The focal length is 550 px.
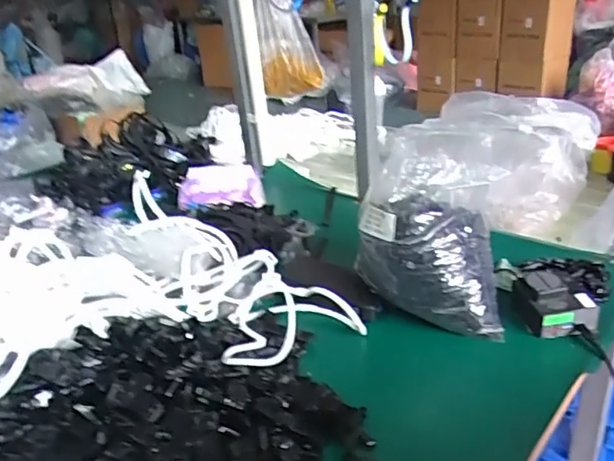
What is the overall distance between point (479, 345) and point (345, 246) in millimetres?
347

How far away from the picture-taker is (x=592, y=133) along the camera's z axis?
1.10 meters

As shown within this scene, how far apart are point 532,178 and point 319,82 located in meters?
0.45

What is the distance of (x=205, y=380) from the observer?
1.766 ft

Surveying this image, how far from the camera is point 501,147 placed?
573 mm

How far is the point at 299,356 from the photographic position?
1.989ft

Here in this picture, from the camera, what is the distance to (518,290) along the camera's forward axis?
637 mm

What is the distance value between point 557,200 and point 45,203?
91.8 centimetres

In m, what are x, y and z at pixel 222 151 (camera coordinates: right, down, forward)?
(-0.229, -0.219, 1.571)

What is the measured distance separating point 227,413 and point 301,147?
1.28 metres

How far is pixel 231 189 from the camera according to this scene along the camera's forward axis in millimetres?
990

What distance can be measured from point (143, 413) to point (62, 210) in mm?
549

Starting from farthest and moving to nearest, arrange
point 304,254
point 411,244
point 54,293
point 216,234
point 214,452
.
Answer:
point 304,254 → point 216,234 → point 54,293 → point 411,244 → point 214,452

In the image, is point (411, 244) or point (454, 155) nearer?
point (411, 244)

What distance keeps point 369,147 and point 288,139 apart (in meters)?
0.77

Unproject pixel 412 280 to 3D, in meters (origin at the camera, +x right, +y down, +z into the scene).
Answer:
(0.117, 0.055, 0.594)

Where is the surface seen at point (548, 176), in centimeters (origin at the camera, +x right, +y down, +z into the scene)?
(46.4, -10.4, 101.7)

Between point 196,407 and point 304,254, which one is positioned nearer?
point 196,407

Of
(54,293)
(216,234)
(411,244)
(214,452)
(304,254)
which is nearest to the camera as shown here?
(214,452)

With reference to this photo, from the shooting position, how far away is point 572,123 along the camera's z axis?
1.08m

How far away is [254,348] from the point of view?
0.62 metres

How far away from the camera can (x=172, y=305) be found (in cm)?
68.1

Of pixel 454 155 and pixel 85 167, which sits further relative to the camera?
pixel 85 167
